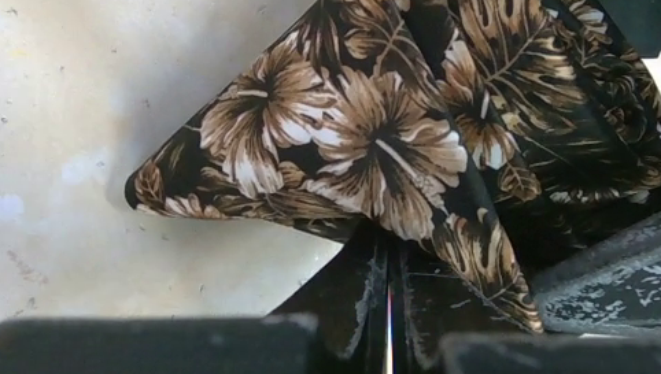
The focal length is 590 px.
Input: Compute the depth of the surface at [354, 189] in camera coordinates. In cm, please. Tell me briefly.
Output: Maybe 10.4 cm.
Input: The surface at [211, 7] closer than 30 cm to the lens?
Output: yes
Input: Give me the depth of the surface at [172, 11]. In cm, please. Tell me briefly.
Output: Roughly 13.3 cm from the viewpoint.
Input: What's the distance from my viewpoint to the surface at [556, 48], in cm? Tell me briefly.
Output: The depth is 11.1 cm.
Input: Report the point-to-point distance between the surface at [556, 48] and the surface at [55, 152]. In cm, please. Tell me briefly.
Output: Somewhere around 10.5 cm.
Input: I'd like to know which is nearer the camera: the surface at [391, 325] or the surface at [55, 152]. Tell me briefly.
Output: The surface at [391, 325], it seems.
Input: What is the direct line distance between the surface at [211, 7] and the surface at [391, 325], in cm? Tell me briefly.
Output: They're about 8.4 cm apart.
